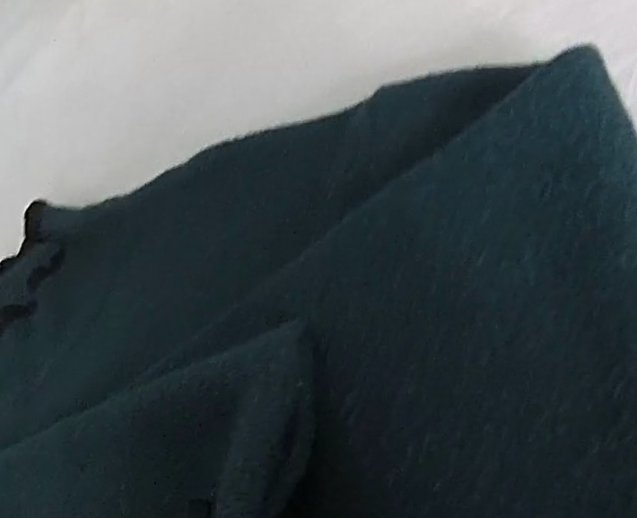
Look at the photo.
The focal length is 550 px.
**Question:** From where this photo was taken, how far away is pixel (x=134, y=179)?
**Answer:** 237mm

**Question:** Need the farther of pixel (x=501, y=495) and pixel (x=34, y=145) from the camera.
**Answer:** pixel (x=34, y=145)

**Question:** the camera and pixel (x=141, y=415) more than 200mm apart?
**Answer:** no

